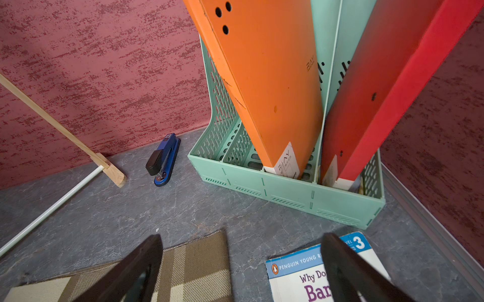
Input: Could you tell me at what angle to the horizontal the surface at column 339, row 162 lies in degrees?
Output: Approx. 81 deg.
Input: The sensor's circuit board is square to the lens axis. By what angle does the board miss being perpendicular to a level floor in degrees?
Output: Approx. 46 deg.
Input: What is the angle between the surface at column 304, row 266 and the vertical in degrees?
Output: Approx. 81 deg.
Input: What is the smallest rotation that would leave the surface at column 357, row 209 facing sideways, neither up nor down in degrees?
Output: Approx. 2 deg.
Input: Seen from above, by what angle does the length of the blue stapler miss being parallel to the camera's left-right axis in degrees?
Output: Approx. 82 deg.
